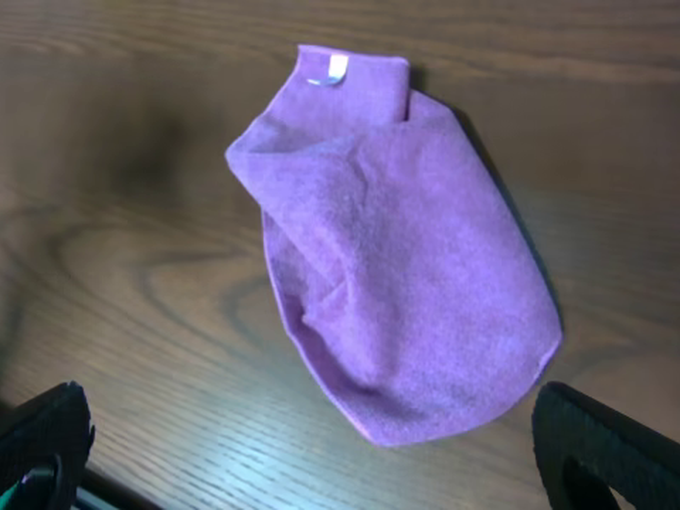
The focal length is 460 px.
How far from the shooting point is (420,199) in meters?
0.318

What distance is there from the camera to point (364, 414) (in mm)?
285

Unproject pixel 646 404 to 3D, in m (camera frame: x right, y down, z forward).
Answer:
(0.176, 0.086, 0.277)

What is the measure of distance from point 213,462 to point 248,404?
0.160ft

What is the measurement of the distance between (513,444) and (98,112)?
1.567 ft

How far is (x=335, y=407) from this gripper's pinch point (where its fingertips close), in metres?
0.235

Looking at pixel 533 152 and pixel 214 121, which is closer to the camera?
pixel 533 152

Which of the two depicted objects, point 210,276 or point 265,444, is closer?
point 265,444

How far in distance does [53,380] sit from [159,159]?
220mm

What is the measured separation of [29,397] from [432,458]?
13.58 inches

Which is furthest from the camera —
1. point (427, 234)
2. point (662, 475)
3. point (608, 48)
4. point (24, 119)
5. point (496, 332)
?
point (24, 119)

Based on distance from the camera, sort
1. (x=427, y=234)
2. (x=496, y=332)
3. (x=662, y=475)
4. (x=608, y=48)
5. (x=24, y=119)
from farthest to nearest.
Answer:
(x=24, y=119) > (x=608, y=48) > (x=427, y=234) > (x=496, y=332) > (x=662, y=475)

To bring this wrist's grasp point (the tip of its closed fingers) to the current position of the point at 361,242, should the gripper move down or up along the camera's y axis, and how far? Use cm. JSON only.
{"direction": "up", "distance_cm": 4.2}

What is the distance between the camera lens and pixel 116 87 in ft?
1.521

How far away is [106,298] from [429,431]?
0.957ft

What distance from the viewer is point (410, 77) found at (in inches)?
14.90

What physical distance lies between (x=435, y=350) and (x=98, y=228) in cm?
32.3

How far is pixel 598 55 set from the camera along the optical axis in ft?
1.130

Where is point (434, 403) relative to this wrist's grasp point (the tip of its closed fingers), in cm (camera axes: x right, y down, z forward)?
(6.5, 5.7, 19.5)

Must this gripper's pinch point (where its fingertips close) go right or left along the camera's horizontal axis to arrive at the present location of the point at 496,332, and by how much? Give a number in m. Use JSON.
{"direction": "right", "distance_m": 0.104}

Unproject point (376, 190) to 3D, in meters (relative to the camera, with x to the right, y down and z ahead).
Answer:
(0.024, -0.044, 0.314)

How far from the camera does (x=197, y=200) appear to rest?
39.7cm

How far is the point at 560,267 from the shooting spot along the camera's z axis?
1.016 feet

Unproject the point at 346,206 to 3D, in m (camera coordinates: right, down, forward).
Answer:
(0.004, -0.032, 0.303)

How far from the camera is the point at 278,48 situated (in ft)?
1.385

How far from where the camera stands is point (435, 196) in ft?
1.041
